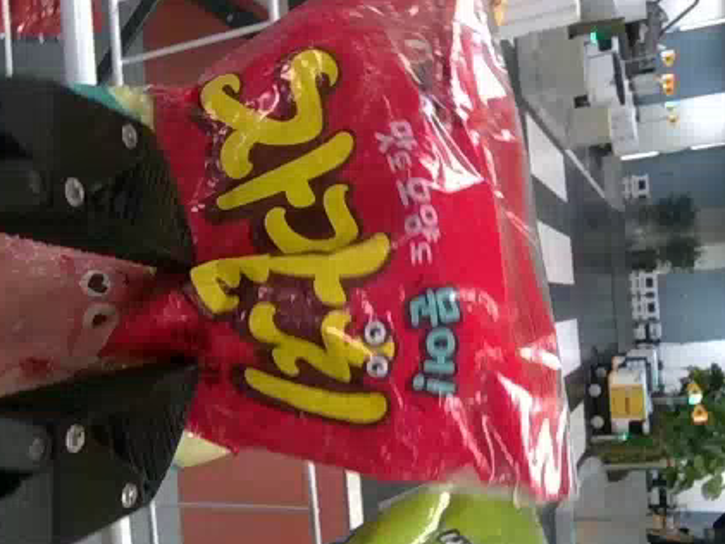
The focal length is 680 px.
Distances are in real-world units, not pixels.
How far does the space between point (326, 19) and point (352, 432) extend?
0.113 m

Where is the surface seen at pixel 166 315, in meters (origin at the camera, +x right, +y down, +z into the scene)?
(-0.049, 0.011, 0.177)

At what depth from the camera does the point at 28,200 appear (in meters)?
0.129

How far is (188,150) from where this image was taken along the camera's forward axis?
0.189m

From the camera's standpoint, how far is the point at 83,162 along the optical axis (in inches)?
5.53

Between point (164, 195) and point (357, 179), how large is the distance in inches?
1.86

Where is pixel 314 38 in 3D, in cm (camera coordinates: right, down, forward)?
(-1.3, -6.3, 18.9)

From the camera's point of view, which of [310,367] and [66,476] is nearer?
[66,476]

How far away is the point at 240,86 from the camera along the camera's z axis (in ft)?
0.622

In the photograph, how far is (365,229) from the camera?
177 millimetres

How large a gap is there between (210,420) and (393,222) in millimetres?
71

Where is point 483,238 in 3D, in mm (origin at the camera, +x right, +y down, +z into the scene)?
(32, -9, 181)

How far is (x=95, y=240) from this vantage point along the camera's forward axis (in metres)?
0.152

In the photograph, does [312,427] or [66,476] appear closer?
[66,476]

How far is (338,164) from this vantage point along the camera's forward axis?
18.0cm

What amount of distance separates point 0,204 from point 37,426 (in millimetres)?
40

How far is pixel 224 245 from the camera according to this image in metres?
0.181

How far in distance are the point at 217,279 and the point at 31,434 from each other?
63 millimetres

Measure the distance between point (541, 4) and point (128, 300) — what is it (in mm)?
2310

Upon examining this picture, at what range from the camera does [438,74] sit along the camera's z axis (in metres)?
0.190
